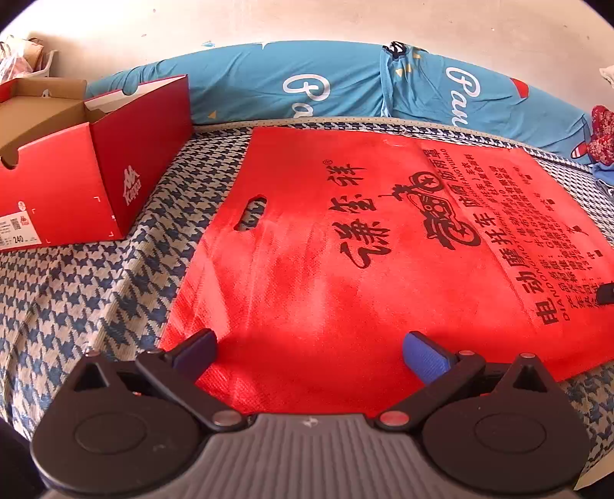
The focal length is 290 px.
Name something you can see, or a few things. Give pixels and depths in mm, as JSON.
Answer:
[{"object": "red shoebox", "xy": [88, 173], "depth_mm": 179}, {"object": "red shopping bag", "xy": [345, 269], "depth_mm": 191}, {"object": "houndstooth bed cover", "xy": [96, 276], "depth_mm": 192}, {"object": "blue bolster", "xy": [307, 85], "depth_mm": 440}]

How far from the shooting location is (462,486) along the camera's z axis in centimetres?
3.6

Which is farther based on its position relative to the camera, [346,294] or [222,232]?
[222,232]

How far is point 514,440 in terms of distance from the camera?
0.043 m

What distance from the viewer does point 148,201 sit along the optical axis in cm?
27.1

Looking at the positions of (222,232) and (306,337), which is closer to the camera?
(306,337)

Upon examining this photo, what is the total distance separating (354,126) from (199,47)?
39.2 centimetres

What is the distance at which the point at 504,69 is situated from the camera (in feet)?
1.455

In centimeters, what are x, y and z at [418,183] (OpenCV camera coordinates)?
(12.3, -9.3, 29.3)

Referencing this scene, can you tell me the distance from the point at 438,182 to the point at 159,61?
0.571m

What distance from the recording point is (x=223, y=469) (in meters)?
0.043

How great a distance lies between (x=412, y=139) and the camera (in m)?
0.391

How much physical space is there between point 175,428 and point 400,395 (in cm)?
11.0

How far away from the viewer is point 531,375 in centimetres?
7.1

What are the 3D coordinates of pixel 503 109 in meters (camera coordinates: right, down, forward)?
(0.419, -0.339, 0.439)

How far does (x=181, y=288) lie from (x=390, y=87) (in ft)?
1.590

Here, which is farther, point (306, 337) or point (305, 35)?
point (305, 35)

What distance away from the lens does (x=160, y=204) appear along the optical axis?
0.837ft
